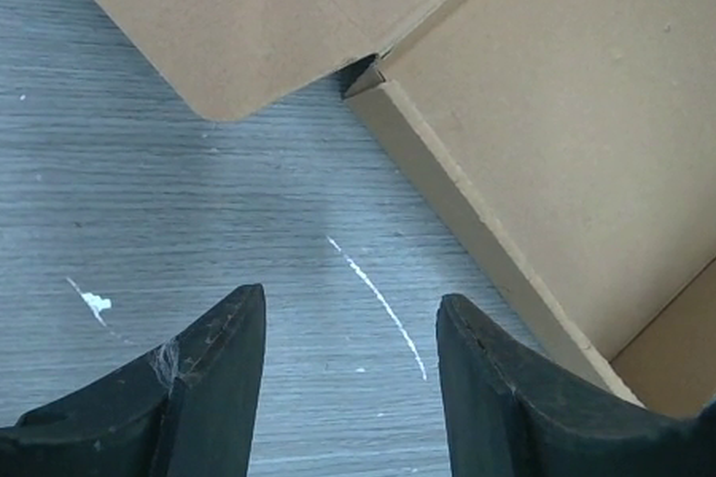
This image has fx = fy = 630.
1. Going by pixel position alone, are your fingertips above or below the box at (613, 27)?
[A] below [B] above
A
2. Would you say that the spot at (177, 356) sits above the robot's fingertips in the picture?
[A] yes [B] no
B
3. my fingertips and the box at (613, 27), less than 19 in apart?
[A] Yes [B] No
A
